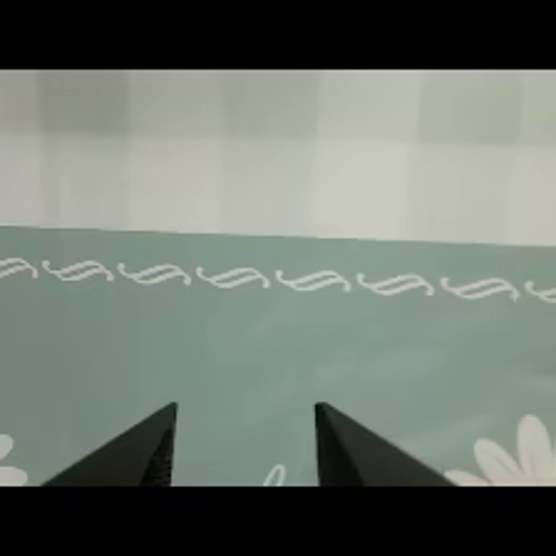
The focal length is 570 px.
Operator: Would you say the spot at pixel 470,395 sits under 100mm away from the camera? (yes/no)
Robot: No.
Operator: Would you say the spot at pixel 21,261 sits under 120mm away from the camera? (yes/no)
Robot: No.
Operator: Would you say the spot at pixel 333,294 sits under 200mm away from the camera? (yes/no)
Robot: No.
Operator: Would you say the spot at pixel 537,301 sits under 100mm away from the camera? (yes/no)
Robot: No.
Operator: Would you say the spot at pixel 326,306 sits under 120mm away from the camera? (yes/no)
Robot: No.
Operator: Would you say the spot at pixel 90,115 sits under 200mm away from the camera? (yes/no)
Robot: No.
